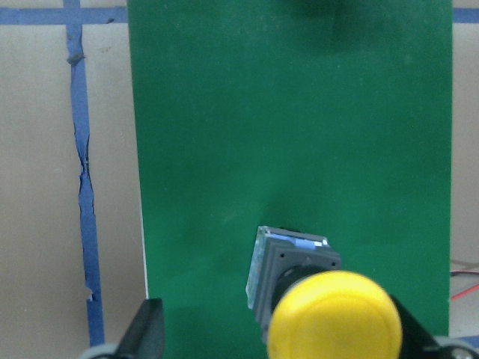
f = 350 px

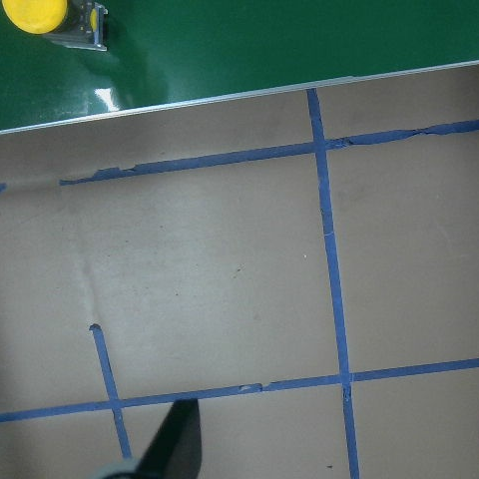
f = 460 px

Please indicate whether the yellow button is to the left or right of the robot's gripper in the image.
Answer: left
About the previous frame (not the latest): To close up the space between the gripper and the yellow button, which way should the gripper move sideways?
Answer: right
